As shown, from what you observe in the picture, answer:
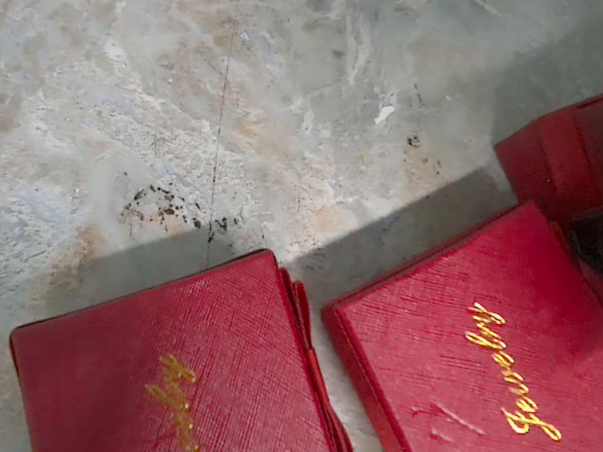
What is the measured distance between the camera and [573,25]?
0.872 ft

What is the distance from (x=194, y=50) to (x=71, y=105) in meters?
0.057

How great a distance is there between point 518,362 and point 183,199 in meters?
0.130

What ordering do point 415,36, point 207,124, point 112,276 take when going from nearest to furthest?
1. point 112,276
2. point 207,124
3. point 415,36

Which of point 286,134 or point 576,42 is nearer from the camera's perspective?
point 286,134

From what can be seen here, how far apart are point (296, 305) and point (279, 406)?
2.9cm

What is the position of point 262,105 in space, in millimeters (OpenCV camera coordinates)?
(-18, -49, 220)

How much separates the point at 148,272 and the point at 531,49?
20.3 cm

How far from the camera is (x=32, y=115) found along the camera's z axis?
0.646 ft

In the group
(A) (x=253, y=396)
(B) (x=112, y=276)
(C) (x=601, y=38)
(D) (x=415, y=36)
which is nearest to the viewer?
(A) (x=253, y=396)

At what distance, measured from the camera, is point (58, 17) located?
0.680 feet

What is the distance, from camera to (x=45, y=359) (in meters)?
0.149

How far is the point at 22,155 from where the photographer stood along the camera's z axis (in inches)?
7.59

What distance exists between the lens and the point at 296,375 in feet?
0.546

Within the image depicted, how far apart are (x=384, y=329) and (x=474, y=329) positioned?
0.031 metres

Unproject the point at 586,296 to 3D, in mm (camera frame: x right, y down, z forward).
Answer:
(96, 22, 195)

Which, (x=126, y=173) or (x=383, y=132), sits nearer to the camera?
(x=126, y=173)

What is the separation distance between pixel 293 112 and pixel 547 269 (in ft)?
0.362

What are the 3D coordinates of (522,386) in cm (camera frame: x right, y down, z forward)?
(7.0, 4.8, 18.2)

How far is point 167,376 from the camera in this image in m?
0.156

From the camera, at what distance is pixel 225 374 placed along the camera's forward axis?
16.1 cm

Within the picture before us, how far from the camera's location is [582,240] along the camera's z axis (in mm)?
204

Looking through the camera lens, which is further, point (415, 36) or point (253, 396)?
point (415, 36)
